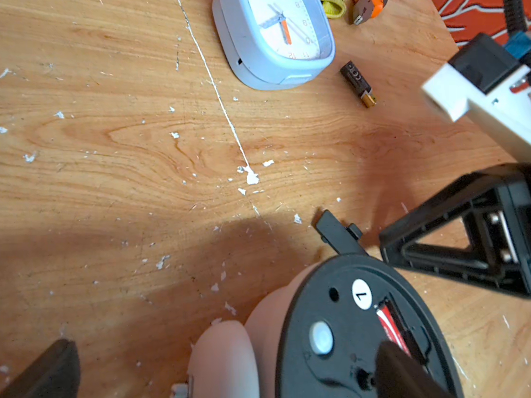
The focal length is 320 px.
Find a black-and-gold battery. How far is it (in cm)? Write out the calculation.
Location: (350, 72)
Edges: (345, 65), (374, 105)
Apparent size = √((374 − 345)² + (105 − 65)²) = 49 px
True size ≈ 4.9 cm
Distance = focal length × true size / apparent size = 320 × 4.9 / 49 = 32.0 cm
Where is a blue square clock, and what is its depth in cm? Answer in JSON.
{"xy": [271, 20], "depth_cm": 23.7}
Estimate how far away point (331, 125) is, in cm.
28.9
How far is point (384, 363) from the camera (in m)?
0.092
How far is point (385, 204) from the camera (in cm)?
28.3
